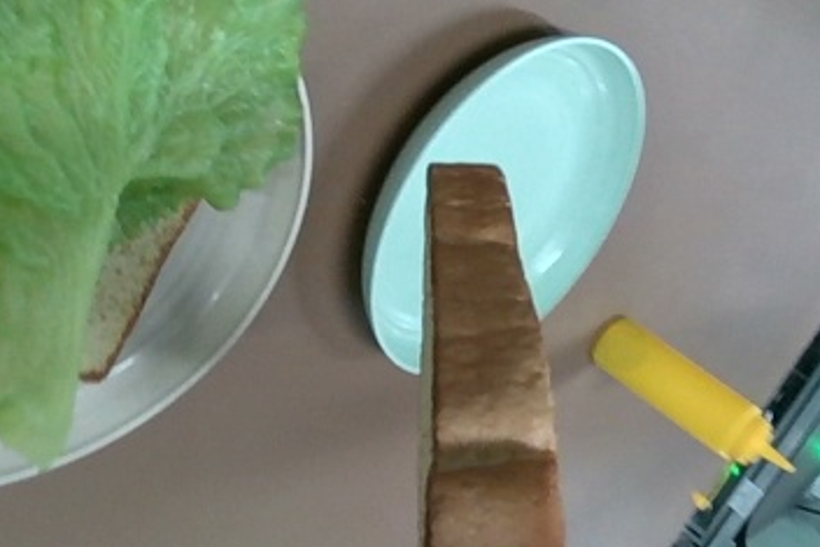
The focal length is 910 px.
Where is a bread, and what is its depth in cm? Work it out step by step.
Pixel: (495, 517)
Endpoints: (422, 536), (561, 540)
Apparent size = sqrt((561 - 422)^2 + (540 - 536)^2) = 139 px
Actual size: about 1.6 cm
Depth = focal length * actual size / apparent size = 910 * 1.6 / 139 = 10.5 cm
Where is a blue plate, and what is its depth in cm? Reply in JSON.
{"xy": [550, 110], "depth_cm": 47.5}
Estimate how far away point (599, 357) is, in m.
0.752
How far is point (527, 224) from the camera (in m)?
0.531
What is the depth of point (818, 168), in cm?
93.3
